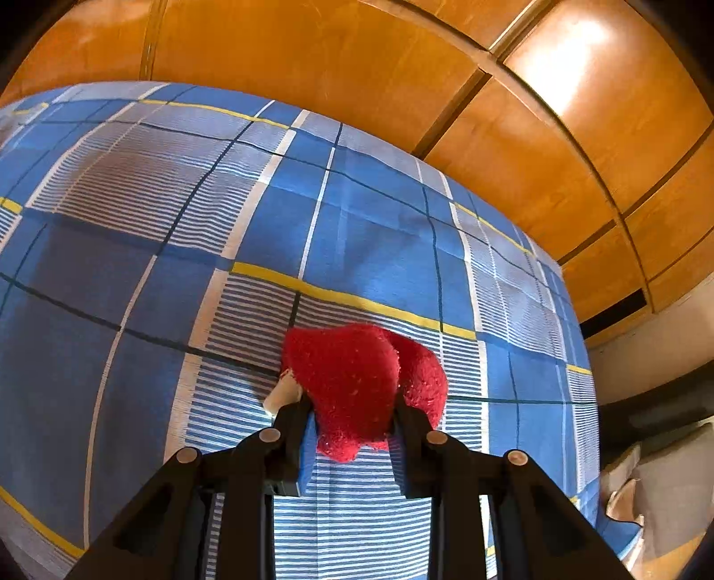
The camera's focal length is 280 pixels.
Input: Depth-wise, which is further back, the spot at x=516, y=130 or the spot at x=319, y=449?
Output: the spot at x=516, y=130
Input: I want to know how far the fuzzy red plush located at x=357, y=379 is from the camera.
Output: 9.7 cm
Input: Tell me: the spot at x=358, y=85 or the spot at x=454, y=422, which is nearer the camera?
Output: the spot at x=454, y=422
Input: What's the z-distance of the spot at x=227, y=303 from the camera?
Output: 11.8 cm
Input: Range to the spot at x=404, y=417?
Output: 8.9 cm
